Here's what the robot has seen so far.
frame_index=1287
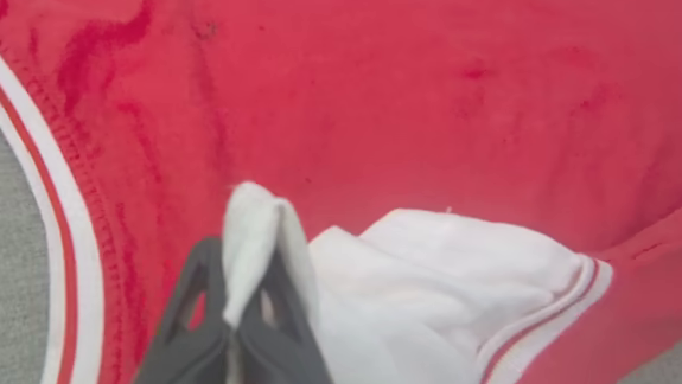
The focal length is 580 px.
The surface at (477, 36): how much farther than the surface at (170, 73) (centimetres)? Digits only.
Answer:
7.7
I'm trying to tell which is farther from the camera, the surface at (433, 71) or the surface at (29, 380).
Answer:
surface at (433, 71)
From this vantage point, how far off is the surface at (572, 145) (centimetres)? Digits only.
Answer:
27.4
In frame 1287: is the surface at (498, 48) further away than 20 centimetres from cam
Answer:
Yep.
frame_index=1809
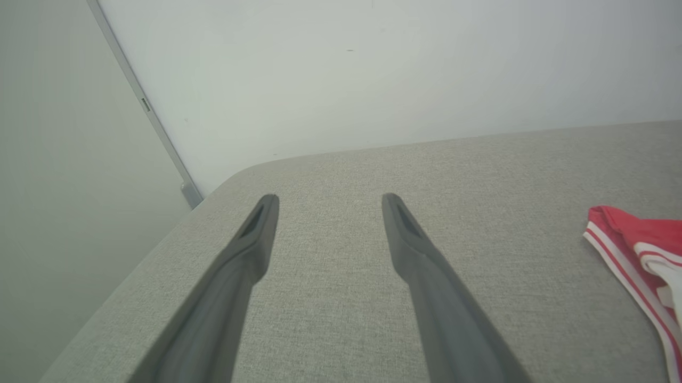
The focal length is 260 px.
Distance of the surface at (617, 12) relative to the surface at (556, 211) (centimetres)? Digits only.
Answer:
51.1
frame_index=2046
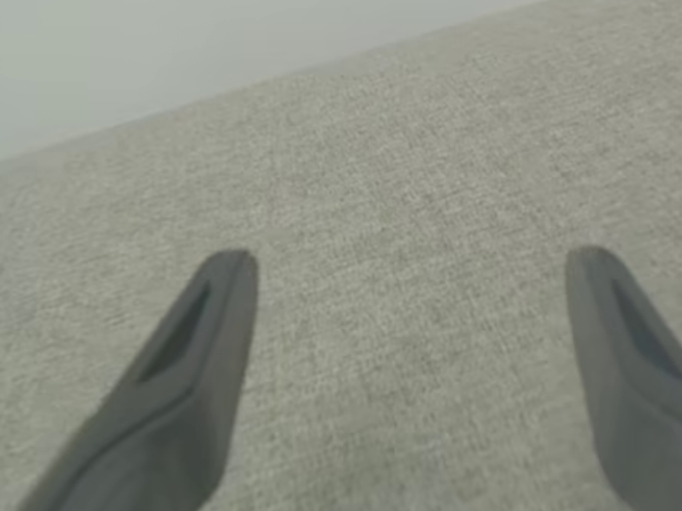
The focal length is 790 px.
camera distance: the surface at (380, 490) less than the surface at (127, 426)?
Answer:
Nope.
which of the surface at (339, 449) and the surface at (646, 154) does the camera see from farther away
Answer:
surface at (646, 154)
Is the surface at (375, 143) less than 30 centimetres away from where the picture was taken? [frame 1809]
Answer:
Nope.
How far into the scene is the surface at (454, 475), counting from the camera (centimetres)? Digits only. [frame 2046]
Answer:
13.0
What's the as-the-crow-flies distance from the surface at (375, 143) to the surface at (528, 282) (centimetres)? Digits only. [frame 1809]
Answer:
52.5
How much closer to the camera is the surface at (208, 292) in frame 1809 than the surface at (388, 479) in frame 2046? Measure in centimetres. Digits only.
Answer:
6.9
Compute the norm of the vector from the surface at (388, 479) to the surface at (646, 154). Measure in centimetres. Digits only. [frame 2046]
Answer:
10.6
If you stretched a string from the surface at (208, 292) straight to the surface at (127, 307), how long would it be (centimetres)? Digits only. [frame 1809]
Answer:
32.5
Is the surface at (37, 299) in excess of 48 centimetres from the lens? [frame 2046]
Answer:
Nope.
